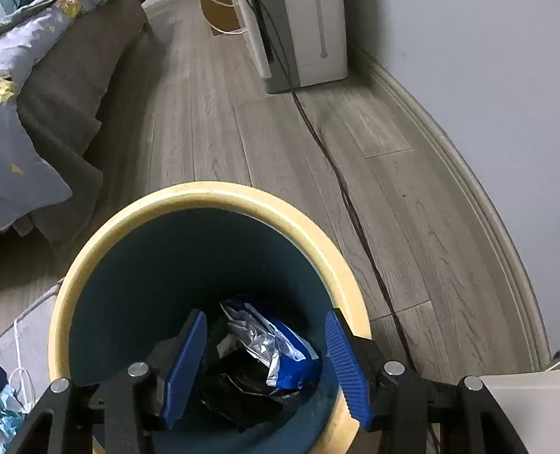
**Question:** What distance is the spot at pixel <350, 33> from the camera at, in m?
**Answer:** That's 0.628 m.

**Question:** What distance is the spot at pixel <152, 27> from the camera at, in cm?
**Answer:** Close to 141.6 cm.

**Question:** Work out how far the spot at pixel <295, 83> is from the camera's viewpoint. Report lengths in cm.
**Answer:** The spot at pixel <295, 83> sits about 67.2 cm away.

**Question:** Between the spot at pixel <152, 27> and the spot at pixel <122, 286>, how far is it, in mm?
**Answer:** Somewhere around 2024 mm.

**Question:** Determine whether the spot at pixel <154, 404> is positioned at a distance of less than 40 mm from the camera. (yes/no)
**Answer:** No

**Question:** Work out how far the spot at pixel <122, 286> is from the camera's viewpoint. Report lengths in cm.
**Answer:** Its depth is about 23.7 cm.

